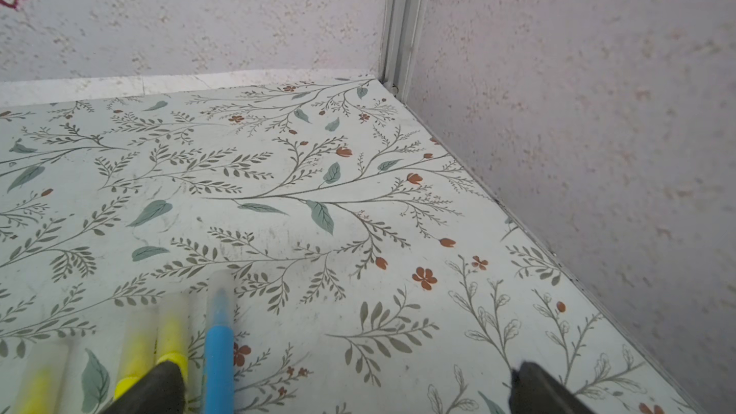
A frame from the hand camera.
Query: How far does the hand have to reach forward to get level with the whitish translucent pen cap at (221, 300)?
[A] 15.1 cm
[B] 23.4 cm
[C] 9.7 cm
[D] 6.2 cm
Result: C
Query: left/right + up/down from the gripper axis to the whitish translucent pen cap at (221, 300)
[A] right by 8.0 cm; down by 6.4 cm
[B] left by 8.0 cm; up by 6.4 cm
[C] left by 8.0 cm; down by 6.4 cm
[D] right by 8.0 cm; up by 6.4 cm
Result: C
